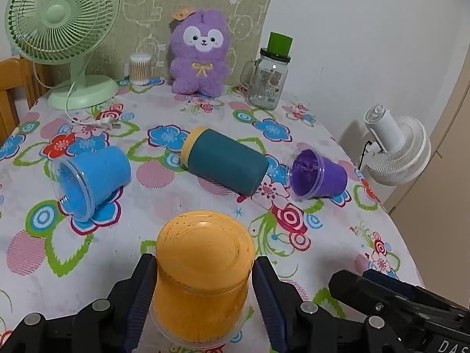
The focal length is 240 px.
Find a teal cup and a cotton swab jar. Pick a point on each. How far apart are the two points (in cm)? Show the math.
Teal cup: pixel (223, 163), depth ≈ 29.7 cm
Cotton swab jar: pixel (140, 69), depth ≈ 51.0 cm
Difference across the image ≈ 32.0 cm
Depth difference = 51.0 - 29.7 = 21.3 cm
Distance = √(difference across the image² + depth difference²) = √(32.0² + 21.3²) = 38.4 cm
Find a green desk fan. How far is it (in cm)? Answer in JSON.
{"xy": [64, 30], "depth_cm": 27.9}
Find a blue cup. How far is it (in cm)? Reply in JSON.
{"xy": [91, 180], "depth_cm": 22.6}
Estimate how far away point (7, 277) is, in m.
0.186
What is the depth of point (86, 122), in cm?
39.9
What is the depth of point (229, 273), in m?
0.112
